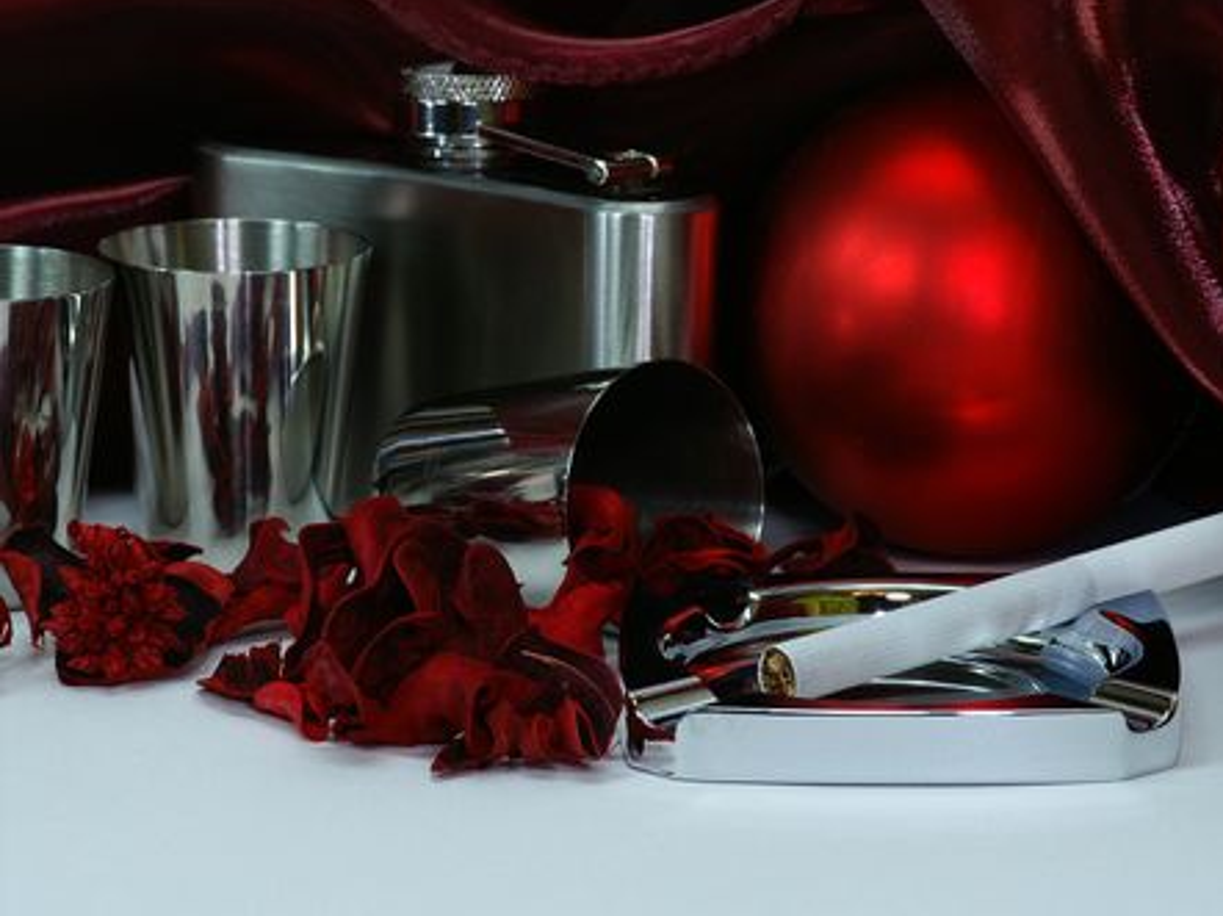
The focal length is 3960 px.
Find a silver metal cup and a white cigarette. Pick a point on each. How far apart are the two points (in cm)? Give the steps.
Silver metal cup: at (585, 446), depth ≈ 65.4 cm
White cigarette: at (1019, 604), depth ≈ 58.7 cm
Difference across the image ≈ 7.1 cm
Depth difference = 65.4 - 58.7 = 6.7 cm
Distance = √(difference across the image² + depth difference²) = √(7.1² + 6.7²) = 9.8 cm
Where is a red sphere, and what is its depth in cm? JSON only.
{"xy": [947, 333], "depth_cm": 63.0}
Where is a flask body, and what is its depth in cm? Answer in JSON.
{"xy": [482, 280], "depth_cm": 66.3}
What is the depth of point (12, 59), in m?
0.682
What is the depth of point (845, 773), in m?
0.560
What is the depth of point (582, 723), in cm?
56.8
